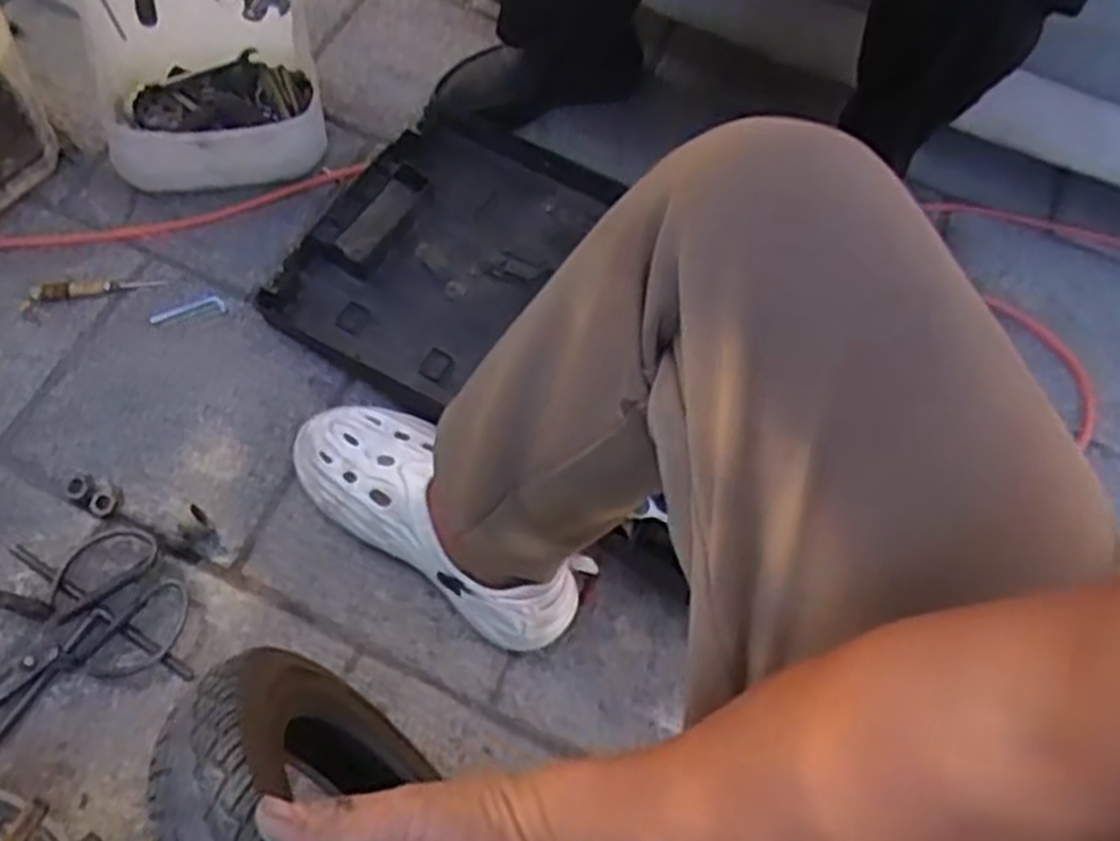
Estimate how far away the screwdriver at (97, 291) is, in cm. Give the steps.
Edge pixels: (28, 296), (166, 280)
Actual size across the view ≈ 14.3 cm
Apparent size = sqrt((166 - 28)^2 + (296 - 280)^2) = 139 px
Focal length ≈ 920 px
Distance from the camera = focal length * actual size / apparent size = 920 * 14.3 / 139 = 94.6 cm
